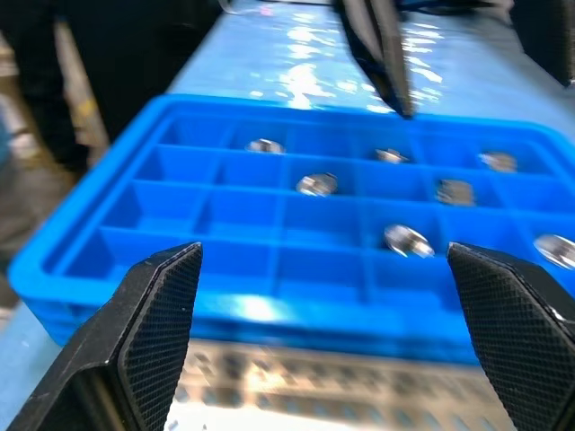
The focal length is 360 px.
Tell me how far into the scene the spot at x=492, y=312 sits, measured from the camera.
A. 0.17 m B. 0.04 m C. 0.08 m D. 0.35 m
C.
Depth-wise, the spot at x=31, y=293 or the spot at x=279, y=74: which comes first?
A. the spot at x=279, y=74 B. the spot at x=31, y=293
B.
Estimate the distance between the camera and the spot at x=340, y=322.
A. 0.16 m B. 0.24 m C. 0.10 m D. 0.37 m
A.
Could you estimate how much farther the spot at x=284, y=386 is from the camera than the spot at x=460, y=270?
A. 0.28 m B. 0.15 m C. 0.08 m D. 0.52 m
C.
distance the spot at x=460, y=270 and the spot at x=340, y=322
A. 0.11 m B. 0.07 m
B.
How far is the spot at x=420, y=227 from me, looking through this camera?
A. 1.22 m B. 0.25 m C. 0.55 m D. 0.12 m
B.
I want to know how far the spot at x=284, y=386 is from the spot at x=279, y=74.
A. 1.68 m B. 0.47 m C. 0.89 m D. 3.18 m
B.
